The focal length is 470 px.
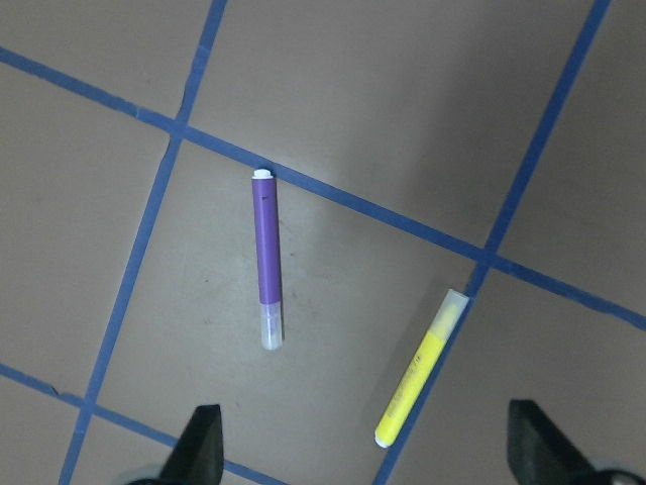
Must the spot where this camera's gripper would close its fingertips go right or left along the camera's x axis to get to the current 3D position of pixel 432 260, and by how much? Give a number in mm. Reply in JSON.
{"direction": "right", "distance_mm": 63}

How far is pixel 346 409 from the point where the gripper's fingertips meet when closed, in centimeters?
20.7

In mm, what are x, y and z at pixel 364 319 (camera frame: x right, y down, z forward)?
(29, 55, 343)

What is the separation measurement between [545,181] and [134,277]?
301 millimetres

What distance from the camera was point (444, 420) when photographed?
35.2 centimetres

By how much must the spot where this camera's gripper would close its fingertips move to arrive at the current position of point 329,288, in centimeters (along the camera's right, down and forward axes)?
(-1.0, -2.5, 18.0)

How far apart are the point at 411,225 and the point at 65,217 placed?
25.2cm

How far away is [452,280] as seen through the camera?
33.4 cm

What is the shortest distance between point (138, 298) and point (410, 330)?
203mm

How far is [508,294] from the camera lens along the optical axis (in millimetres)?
333

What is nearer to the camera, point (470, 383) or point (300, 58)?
point (300, 58)

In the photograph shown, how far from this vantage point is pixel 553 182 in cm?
31.8

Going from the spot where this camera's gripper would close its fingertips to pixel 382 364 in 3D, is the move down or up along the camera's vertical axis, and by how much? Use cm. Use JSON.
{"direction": "down", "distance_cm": 3.1}

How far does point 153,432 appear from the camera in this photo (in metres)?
0.368

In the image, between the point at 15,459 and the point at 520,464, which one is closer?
the point at 520,464

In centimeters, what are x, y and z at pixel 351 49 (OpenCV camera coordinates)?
(1.7, -13.0, 31.2)

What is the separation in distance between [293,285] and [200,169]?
0.348ft

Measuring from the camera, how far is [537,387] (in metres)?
0.343

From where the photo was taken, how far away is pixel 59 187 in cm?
34.0

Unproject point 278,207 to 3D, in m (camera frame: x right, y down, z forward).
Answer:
(-0.034, -0.026, 0.332)

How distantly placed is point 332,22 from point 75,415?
0.354 meters

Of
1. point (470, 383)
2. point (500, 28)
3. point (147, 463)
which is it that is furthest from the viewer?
point (147, 463)

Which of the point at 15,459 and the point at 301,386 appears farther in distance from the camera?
the point at 15,459

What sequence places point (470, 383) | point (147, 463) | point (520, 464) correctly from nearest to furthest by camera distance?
point (520, 464) → point (470, 383) → point (147, 463)

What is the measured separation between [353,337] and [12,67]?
0.310 meters

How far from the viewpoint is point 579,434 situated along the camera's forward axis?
347 mm

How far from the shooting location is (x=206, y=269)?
0.344 metres
